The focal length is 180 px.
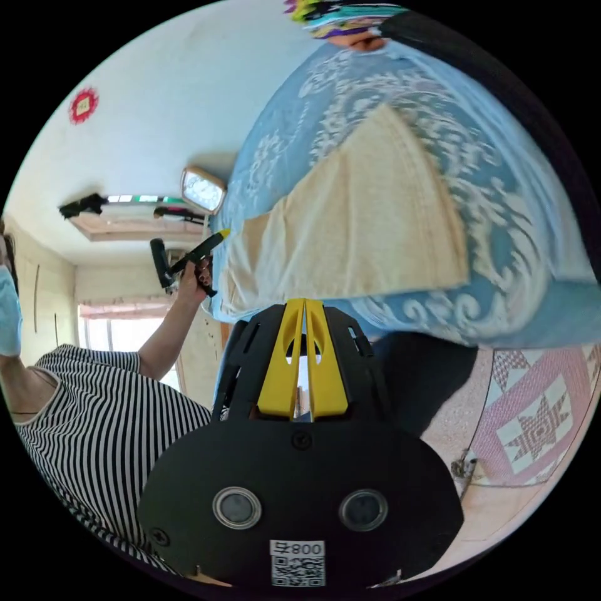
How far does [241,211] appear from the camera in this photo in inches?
24.75

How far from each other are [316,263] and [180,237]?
2315 mm

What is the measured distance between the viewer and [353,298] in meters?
0.20

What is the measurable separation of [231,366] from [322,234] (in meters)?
0.22

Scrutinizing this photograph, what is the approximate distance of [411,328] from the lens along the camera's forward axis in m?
0.15

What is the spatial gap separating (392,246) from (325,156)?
0.21m

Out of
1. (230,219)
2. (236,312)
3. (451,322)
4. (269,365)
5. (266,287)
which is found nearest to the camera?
(269,365)

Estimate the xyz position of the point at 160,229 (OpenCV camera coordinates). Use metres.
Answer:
(-1.612, -0.895, 1.547)

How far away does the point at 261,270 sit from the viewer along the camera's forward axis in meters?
0.40

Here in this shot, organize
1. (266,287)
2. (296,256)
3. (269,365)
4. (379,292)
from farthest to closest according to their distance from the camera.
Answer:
(266,287)
(296,256)
(379,292)
(269,365)

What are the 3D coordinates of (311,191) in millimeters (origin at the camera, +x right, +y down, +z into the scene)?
(19, -190, 255)

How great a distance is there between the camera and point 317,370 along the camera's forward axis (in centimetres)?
7.4

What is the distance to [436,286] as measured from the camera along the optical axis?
11.6 centimetres

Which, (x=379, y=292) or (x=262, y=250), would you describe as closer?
(x=379, y=292)

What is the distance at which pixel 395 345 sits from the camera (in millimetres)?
170

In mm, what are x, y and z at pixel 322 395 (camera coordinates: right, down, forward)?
(9, 35, 64)

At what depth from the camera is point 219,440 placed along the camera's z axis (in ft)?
0.14

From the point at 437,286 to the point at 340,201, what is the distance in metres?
0.16

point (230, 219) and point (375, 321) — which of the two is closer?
point (375, 321)

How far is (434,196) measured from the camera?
10.6 centimetres

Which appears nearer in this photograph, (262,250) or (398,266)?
(398,266)

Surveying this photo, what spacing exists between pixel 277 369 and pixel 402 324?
136mm
